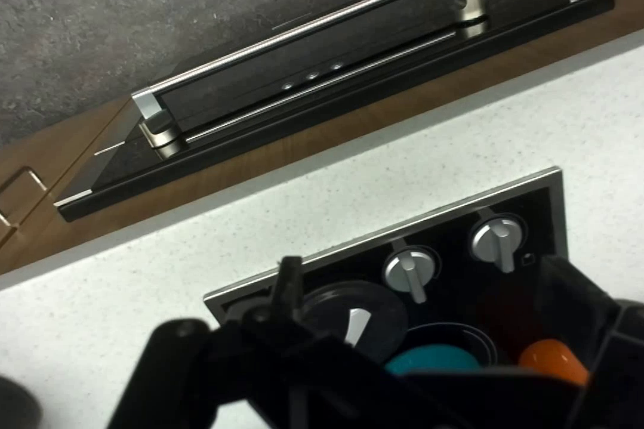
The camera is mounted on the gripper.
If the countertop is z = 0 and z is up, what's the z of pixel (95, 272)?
It's 0.0cm up.
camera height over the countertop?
The camera is at 28.2cm.
